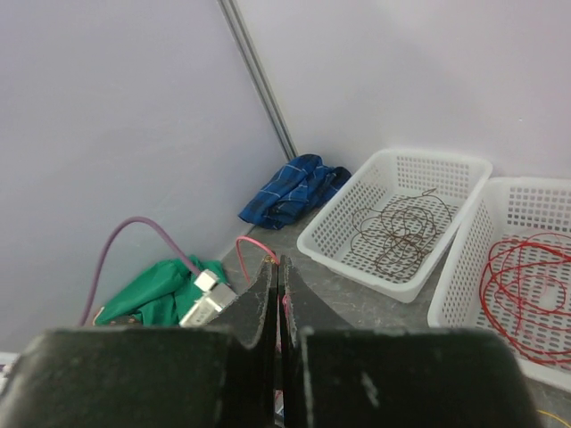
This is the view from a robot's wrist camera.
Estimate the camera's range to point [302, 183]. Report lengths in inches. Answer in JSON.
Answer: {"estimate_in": 36.0}
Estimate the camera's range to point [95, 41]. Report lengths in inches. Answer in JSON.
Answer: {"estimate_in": 26.4}
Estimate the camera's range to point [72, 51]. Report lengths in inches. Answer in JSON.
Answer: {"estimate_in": 25.6}
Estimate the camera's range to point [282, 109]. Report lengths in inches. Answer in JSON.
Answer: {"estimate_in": 38.9}
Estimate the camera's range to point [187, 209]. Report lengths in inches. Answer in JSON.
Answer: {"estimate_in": 35.3}
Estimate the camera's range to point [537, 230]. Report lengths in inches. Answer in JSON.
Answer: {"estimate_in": 24.8}
